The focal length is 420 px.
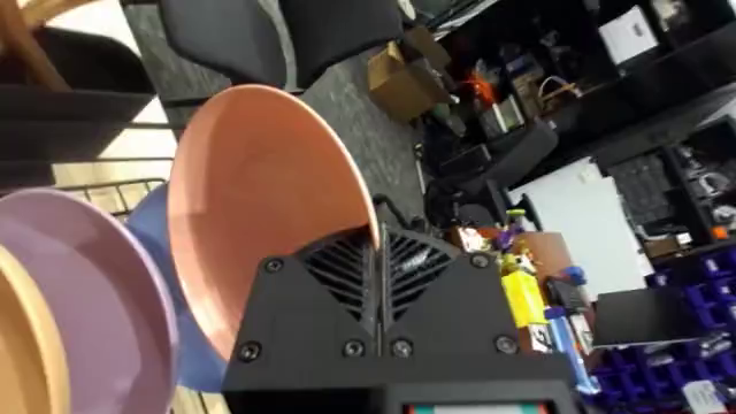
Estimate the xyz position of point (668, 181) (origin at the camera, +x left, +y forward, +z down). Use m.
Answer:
(-1.907, 2.709, -0.129)

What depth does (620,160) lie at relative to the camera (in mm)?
2853

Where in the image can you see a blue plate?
(161, 230)

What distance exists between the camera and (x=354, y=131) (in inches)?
106.93

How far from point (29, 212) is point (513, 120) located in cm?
355.2

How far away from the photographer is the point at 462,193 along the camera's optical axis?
2148 mm

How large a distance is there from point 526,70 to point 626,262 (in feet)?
5.657

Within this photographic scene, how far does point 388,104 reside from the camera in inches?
129.55

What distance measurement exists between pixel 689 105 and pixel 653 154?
14.86 inches

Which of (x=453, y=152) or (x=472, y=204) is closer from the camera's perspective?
(x=472, y=204)

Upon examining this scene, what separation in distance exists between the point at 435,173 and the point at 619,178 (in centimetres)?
129.7

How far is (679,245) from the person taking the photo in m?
2.614

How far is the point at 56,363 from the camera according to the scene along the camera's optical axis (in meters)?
0.175

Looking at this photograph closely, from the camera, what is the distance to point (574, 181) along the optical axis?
9.710 feet

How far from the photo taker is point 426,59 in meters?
3.135

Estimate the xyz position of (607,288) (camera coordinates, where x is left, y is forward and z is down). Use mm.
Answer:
(-1519, 2721, 565)

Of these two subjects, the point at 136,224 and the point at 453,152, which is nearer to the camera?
the point at 136,224

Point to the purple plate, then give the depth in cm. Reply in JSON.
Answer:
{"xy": [79, 286], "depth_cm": 25.1}

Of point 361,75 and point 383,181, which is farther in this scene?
point 361,75
